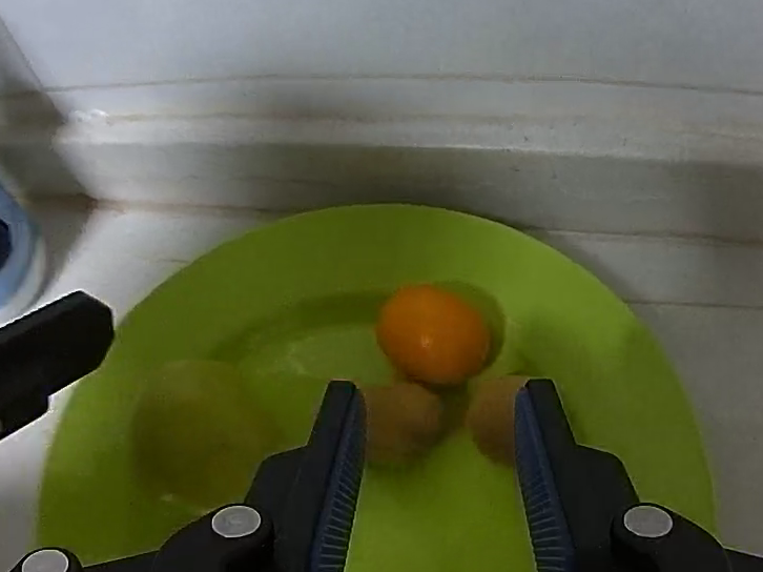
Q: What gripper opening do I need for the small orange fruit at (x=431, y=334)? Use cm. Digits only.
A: 3.5
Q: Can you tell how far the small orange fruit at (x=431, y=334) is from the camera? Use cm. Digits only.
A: 19.7
